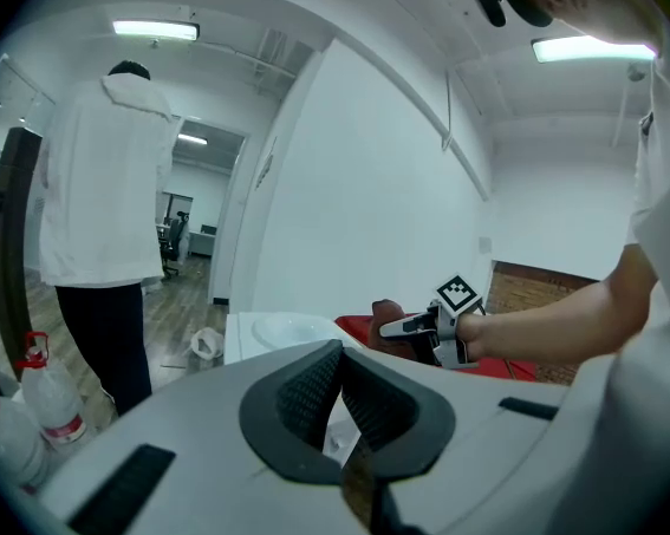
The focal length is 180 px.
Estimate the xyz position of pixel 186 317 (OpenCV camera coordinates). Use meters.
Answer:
(-1.599, 0.541, 1.578)

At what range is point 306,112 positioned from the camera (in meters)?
0.551

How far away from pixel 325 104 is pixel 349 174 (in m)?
0.318

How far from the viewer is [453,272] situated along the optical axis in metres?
1.416

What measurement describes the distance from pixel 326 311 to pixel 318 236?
0.325m

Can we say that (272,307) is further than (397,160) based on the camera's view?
No

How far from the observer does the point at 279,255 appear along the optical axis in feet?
2.033

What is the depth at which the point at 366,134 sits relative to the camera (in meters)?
0.708

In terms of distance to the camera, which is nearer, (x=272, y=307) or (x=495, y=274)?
(x=272, y=307)

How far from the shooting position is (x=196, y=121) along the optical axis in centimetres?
155.3

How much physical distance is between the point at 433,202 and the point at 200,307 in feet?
8.605

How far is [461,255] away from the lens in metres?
1.462

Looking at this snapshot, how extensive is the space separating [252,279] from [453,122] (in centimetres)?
176.5

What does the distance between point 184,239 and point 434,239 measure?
3.759 m

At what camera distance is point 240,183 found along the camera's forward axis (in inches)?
80.22

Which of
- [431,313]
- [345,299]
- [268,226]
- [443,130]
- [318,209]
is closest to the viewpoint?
[431,313]

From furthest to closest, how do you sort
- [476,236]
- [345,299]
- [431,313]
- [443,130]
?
1. [476,236]
2. [443,130]
3. [345,299]
4. [431,313]

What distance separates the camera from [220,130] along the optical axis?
1800 mm

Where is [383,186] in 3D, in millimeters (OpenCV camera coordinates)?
(237, -401, 811)

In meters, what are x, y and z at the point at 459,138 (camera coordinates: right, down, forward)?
(1.005, -1.047, 1.072)

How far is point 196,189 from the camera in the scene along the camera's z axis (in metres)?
4.147

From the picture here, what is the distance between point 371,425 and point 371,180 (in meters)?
0.863

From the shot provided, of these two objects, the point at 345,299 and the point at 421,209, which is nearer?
the point at 345,299
